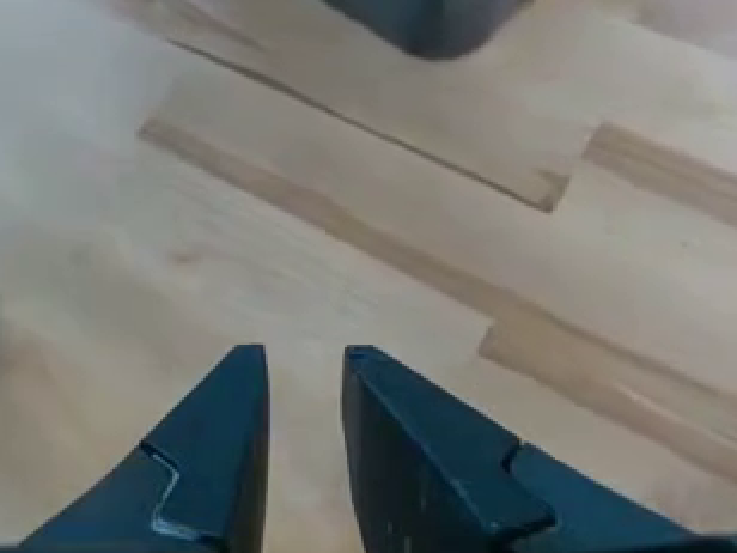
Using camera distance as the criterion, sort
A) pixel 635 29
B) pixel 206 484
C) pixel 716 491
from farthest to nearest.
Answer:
pixel 635 29, pixel 716 491, pixel 206 484

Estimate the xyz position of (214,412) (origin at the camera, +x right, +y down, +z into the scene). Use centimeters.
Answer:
(-1.6, 1.4, 8.1)

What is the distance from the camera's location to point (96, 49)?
0.32 metres

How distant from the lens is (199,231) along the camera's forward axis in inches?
11.29

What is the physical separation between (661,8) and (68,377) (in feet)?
0.86

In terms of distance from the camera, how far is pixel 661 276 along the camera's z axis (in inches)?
10.97

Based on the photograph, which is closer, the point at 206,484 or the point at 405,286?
the point at 206,484

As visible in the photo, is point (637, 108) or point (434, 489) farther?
point (637, 108)

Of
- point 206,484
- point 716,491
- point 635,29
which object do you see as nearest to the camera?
point 206,484

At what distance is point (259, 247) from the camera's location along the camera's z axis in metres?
0.28

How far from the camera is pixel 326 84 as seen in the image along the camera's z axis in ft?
1.01

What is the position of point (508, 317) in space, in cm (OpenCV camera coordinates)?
(4.6, 1.4, 27.4)

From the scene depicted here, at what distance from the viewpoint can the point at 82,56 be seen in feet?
1.03

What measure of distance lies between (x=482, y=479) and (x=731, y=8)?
0.980 ft

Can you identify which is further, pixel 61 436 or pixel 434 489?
pixel 61 436

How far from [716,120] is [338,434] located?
175 mm

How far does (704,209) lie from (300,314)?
5.63 inches

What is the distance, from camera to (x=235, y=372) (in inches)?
3.70

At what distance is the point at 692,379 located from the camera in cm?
26.6

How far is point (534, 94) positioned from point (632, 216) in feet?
0.19

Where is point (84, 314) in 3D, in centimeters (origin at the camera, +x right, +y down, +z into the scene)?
(-10.5, 1.4, 27.6)

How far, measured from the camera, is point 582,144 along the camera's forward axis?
29.6cm

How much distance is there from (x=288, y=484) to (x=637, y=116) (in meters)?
0.18
